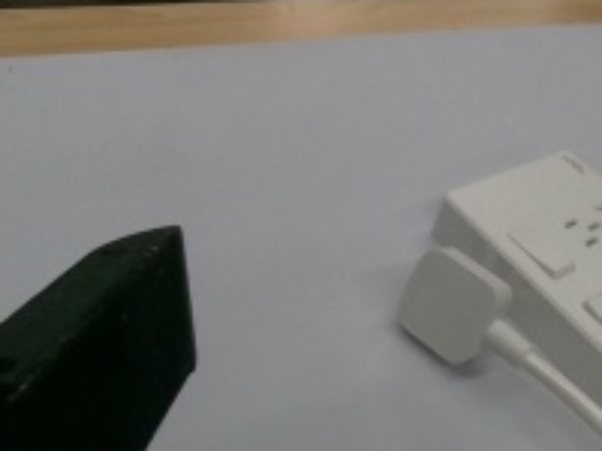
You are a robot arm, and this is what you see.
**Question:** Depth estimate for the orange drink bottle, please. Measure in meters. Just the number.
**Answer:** No orange drink bottle visible.

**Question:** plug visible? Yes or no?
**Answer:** Yes.

